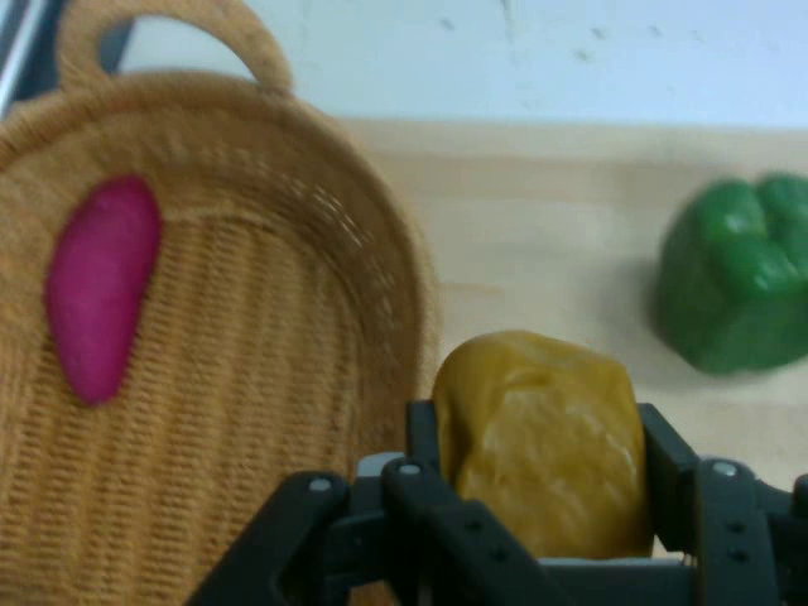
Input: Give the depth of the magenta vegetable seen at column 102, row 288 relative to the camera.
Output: 36.0 cm.
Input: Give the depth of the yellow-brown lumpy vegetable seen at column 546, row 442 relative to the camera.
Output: 15.3 cm.
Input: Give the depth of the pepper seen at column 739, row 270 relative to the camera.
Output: 28.5 cm.
